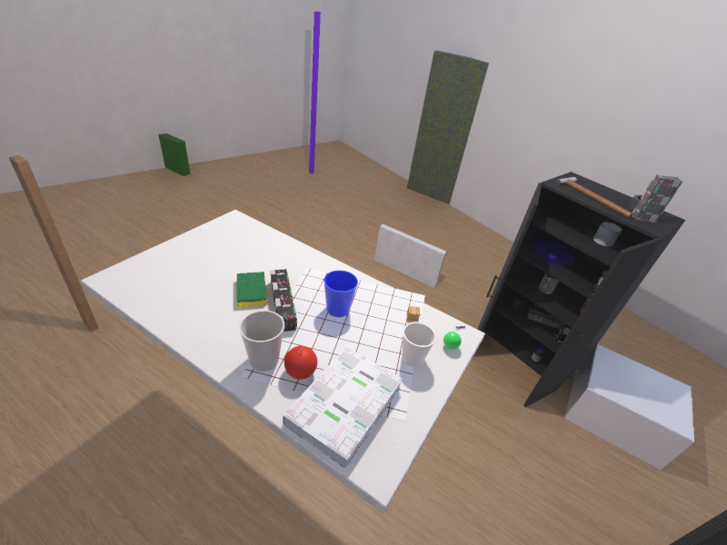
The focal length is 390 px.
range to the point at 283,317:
90.5 centimetres
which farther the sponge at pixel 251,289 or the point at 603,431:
the point at 603,431
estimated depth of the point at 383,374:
82.0 centimetres
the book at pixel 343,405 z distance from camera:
75.2 centimetres
